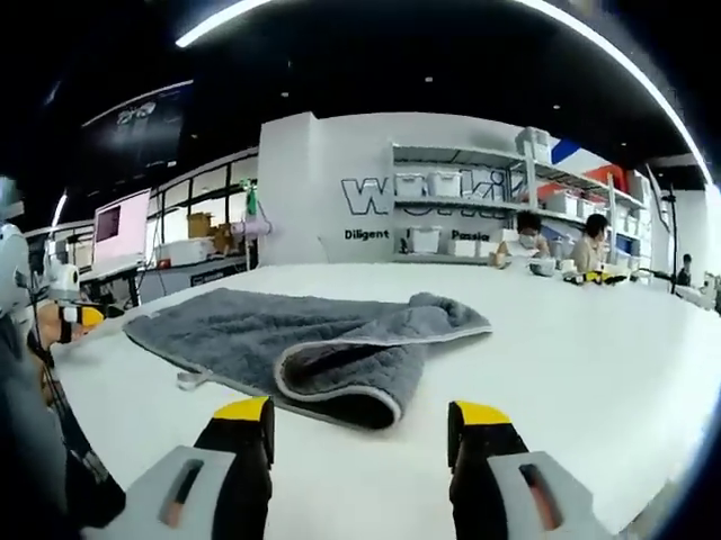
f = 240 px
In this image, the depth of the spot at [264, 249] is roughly 275.4 cm.
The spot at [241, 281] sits 77.2 cm from the camera.
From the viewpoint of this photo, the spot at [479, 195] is 243.9 cm away.
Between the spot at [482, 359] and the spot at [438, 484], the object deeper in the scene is the spot at [482, 359].
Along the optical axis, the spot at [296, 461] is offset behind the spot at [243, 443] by 5.7 cm.
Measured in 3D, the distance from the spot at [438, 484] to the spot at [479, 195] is 298.4 cm.
